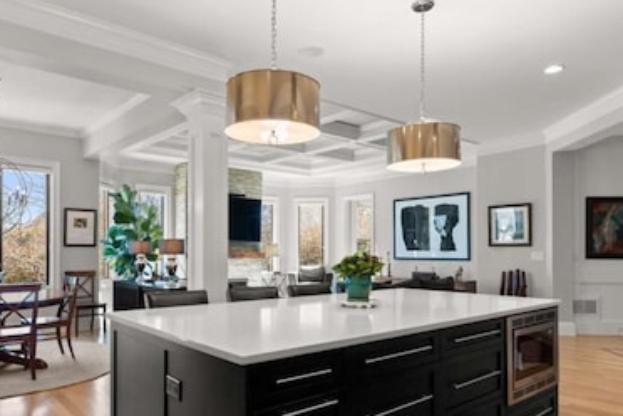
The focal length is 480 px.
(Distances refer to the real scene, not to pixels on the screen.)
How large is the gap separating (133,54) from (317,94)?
216cm

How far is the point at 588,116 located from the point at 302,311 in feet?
17.0

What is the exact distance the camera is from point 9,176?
21.7 feet

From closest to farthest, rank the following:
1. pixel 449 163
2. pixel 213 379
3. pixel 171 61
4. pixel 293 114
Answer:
pixel 213 379
pixel 293 114
pixel 449 163
pixel 171 61

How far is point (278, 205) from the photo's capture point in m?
10.6

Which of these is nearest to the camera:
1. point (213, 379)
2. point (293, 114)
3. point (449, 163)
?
point (213, 379)

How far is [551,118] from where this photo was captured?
6600 millimetres

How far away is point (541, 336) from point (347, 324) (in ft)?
5.47

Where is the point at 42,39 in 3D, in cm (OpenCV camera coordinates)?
(-197, -122, 354)

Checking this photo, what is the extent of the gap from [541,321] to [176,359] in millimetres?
2417

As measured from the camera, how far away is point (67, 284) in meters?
5.88

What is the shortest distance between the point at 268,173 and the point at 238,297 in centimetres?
681

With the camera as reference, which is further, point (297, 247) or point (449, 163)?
point (297, 247)

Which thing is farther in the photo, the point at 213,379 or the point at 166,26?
the point at 166,26

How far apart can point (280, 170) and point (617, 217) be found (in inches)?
229

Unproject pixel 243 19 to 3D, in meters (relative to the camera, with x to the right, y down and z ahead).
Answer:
(-0.51, -1.38, 3.68)

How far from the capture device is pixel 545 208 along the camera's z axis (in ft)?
23.7

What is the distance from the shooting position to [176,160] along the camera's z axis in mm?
8514

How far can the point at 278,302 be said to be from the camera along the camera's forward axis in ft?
10.7

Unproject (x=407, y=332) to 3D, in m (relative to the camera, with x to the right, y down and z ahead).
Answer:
(0.43, 0.57, 2.16)

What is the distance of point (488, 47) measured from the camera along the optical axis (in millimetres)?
4357

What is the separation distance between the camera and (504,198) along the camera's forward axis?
25.3 ft

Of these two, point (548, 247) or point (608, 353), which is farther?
point (548, 247)
